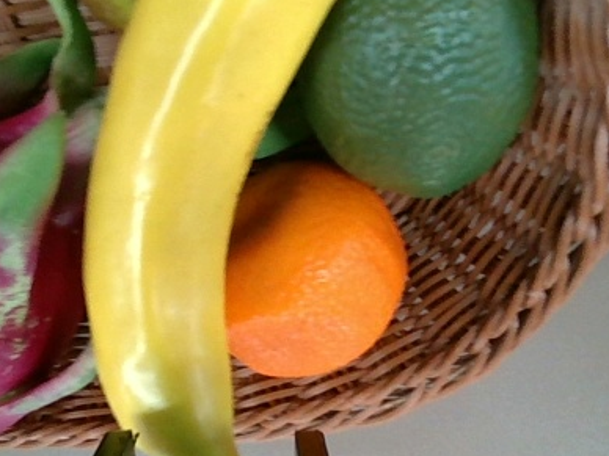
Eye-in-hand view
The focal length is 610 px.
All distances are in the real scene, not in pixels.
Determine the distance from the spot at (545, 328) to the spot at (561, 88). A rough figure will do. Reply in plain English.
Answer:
approx 140 mm
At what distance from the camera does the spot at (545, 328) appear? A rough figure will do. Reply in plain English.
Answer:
The camera is 278 mm from the spot at (545, 328).
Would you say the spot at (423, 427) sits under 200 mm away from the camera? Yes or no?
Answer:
No
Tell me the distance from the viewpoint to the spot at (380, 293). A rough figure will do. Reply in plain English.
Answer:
184 mm.
